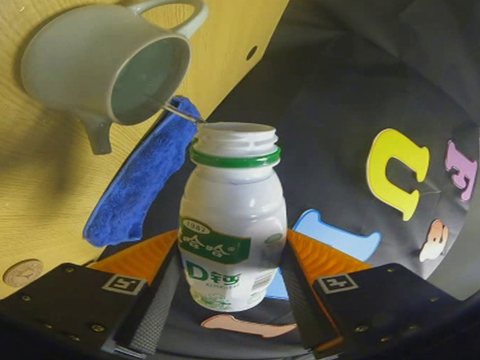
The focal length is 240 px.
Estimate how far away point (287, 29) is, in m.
0.718
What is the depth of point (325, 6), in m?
0.687
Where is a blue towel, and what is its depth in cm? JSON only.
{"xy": [156, 159], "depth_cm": 33.8}
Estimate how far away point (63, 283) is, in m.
0.068
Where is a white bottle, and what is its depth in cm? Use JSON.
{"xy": [232, 227], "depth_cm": 10.0}
